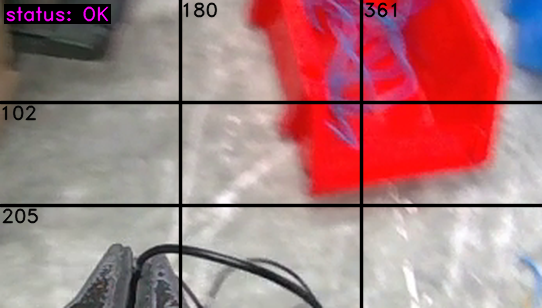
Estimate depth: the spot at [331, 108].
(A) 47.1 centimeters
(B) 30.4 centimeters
A

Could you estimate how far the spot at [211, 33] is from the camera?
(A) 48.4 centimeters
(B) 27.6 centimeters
A

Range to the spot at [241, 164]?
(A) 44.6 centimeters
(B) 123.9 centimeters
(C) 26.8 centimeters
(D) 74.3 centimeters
A

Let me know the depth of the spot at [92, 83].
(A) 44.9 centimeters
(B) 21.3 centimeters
A

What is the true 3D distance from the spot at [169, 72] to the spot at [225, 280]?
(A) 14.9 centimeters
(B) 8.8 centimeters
A

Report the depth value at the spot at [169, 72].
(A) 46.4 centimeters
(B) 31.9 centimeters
A

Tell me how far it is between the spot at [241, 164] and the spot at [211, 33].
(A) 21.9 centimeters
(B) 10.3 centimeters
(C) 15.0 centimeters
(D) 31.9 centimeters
B

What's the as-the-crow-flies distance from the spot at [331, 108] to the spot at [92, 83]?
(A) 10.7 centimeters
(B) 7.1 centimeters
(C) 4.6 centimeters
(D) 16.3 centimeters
D

